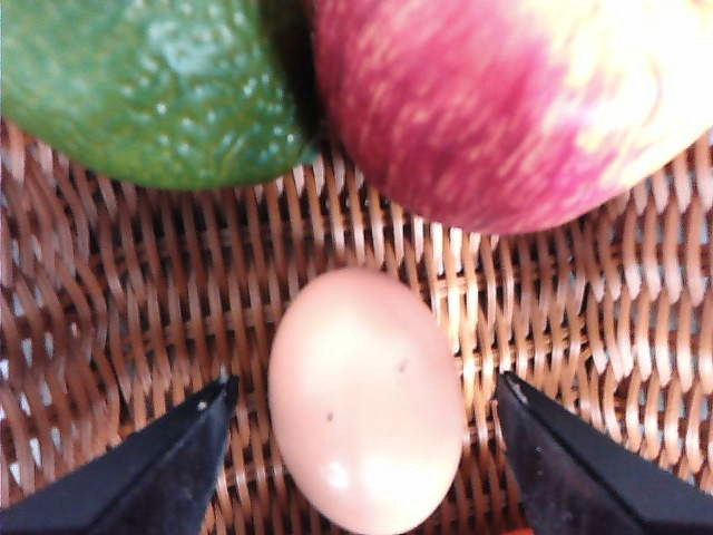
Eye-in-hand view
Between the surface at (479, 119) and the surface at (664, 381), the distance is 10.0 centimetres.
In this image, the depth of the surface at (479, 119) is roughly 6.5 centimetres.
The distance separating the surface at (55, 303) and the surface at (602, 425) is roughly 14.7 centimetres.
